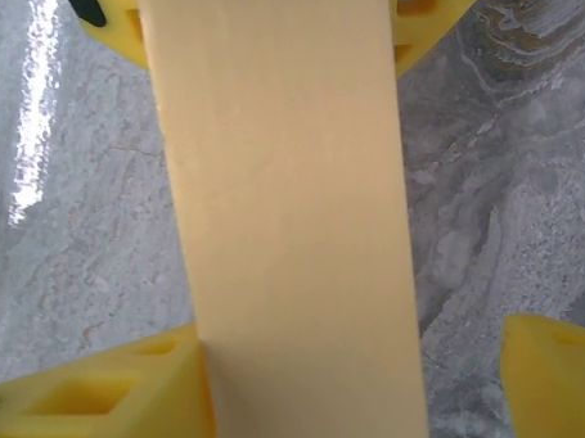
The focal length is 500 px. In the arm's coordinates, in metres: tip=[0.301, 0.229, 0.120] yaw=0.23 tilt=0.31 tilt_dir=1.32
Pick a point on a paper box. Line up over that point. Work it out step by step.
Paper box: at (286, 203)
Where the gripper would land: (363, 342)
Gap right in the image: about -0.013 m
Gap up in the image: about 0.028 m
Image right, in the arm's axes = (cos(yaw), sin(yaw)) = (cos(0.23), sin(0.23)) = (0.974, 0.228)
Image up, in the arm's axes = (-sin(yaw), cos(yaw)) = (-0.228, 0.974)
Move = gap right * image right + gap up * image up = -0.013 * (0.974, 0.228) + 0.028 * (-0.228, 0.974) = (-0.019, 0.024) m
New position = tip + move = (0.301, 0.229) + (-0.019, 0.024) = (0.282, 0.253) m
Distance to move = sqrt((-0.019)^2 + 0.024^2) = 0.031 m
Lined up before moving (within 0.02 m)? 0.031 >= 0.02, so no
